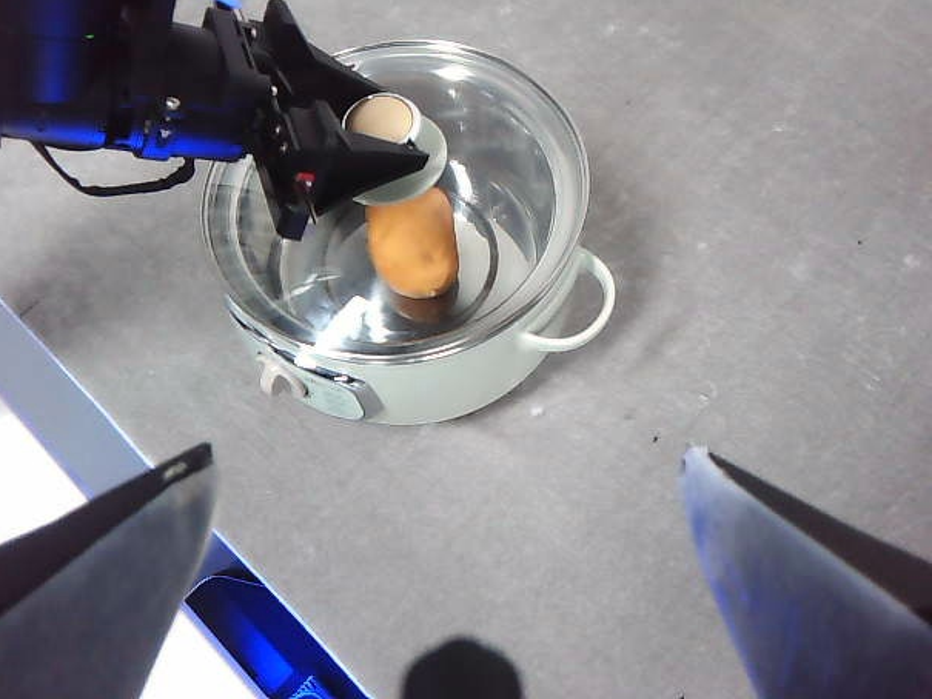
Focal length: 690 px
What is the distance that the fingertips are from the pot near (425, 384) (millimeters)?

Around 288 mm to the pot near (425, 384).

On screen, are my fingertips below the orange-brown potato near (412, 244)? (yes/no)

Yes.

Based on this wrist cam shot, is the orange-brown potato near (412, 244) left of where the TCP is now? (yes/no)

Yes

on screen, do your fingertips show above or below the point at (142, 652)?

In the picture, the fingertips are above the point at (142, 652).

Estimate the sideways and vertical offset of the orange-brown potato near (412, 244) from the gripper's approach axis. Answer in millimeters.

Move the gripper 25 mm to the left and 42 mm down.

